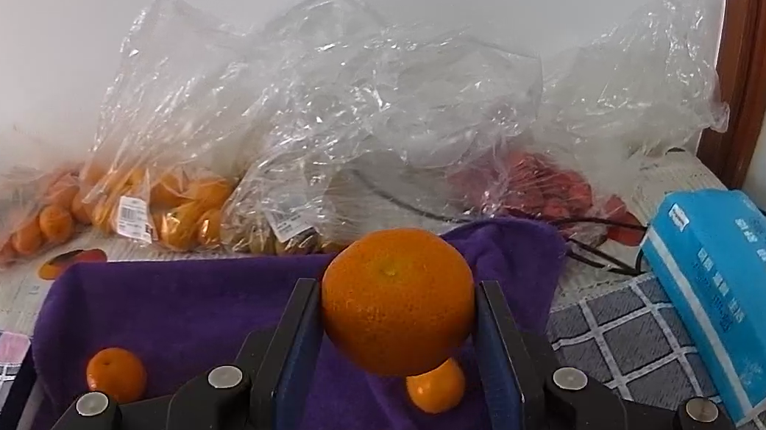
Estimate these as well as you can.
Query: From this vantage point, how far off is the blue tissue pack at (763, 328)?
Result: 176 mm
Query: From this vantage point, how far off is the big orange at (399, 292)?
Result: 102 mm
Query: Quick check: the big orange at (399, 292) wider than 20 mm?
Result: yes
